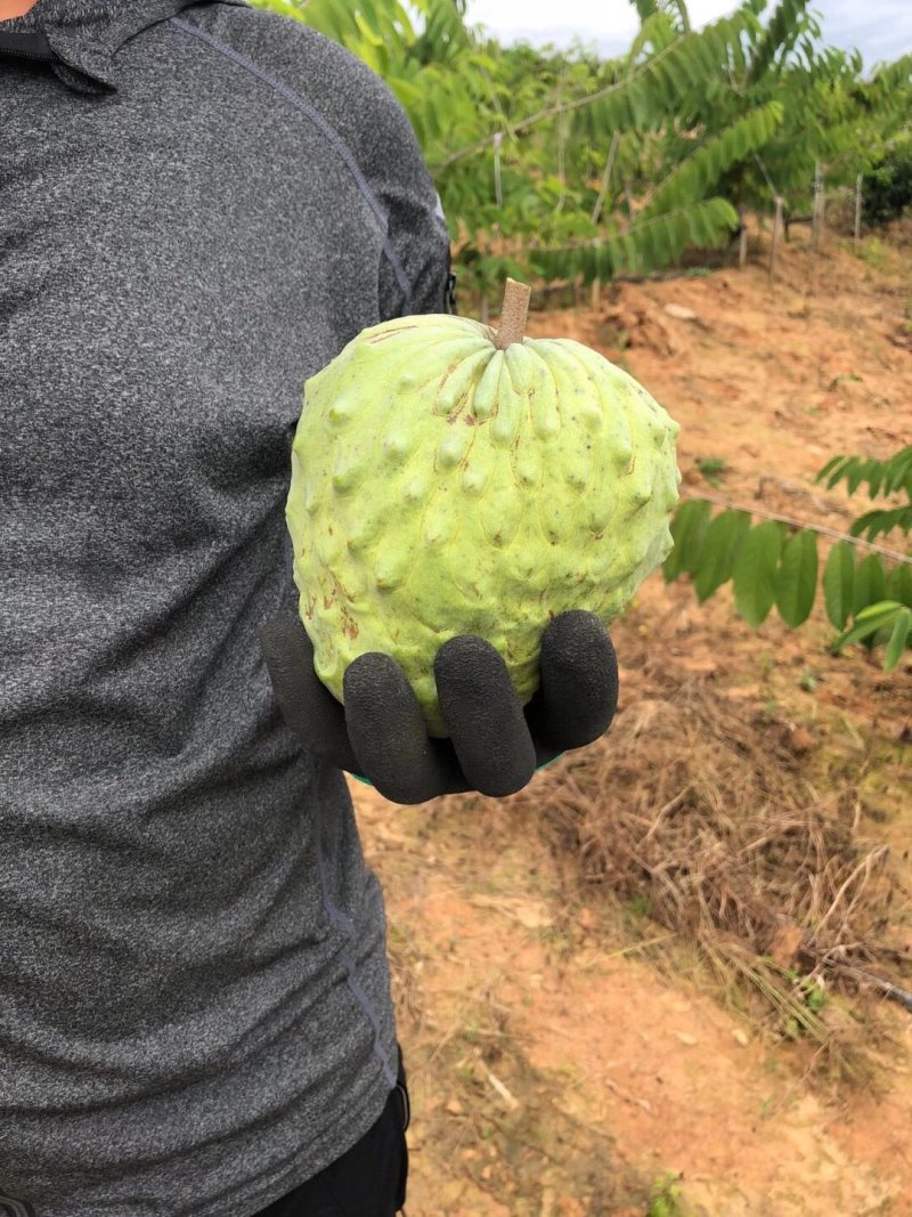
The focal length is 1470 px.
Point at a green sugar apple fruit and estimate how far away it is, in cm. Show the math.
Position in the image: (472, 493)
Edges: (296, 577), (658, 405)
Span in pixels = √((658 − 296)² + (577 − 405)²) = 401 px
True span ≈ 15.3 cm
Distance from the camera = focal length × true span / span in pixels = 1470 × 15.3 / 401 = 56.1 cm
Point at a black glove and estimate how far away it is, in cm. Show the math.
Position in the image: (465, 710)
Edges: (285, 714), (616, 705)
Span in pixels = √((616 − 285)² + (714 − 705)²) = 331 px
True span ≈ 12.2 cm
Distance from the camera = focal length × true span / span in pixels = 1470 × 12.2 / 331 = 54.2 cm
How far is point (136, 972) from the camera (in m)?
0.590
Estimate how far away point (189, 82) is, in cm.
61.7
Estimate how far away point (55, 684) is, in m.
0.561
